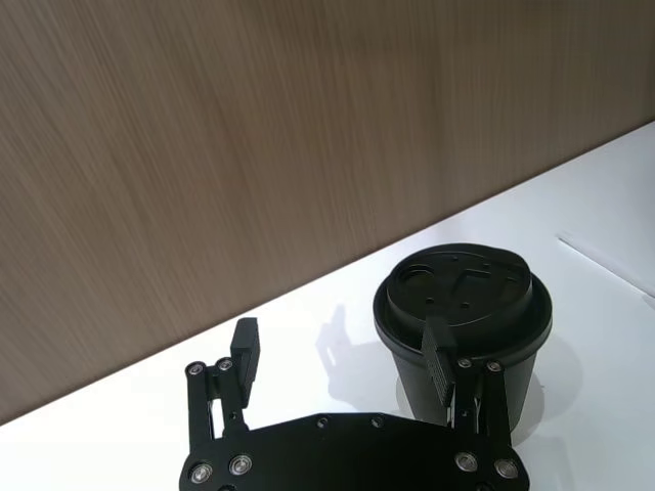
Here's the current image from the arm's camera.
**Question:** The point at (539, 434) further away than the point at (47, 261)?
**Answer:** No

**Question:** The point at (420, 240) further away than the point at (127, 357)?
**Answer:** Yes

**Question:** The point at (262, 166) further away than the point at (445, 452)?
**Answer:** Yes

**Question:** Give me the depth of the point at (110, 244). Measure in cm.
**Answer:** Approximately 31.8 cm

